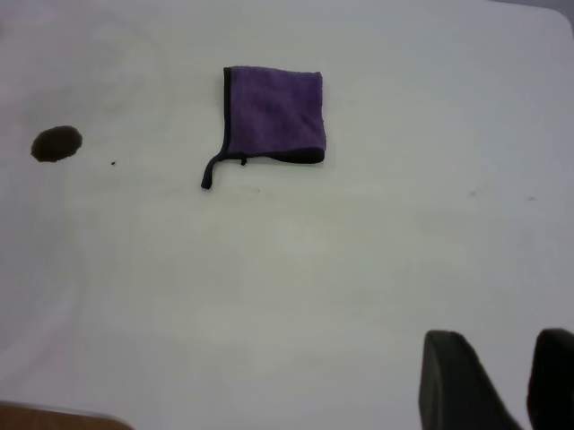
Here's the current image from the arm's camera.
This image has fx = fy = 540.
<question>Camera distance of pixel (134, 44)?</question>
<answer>Roughly 25.6 in</answer>
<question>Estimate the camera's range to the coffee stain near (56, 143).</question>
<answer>Roughly 22.6 in</answer>
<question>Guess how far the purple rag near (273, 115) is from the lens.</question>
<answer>Roughly 23.3 in</answer>
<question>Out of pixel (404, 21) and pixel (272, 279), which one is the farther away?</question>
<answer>Pixel (404, 21)</answer>
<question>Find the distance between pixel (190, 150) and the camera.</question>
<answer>Roughly 22.7 in</answer>
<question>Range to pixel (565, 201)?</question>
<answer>Roughly 22.1 in</answer>
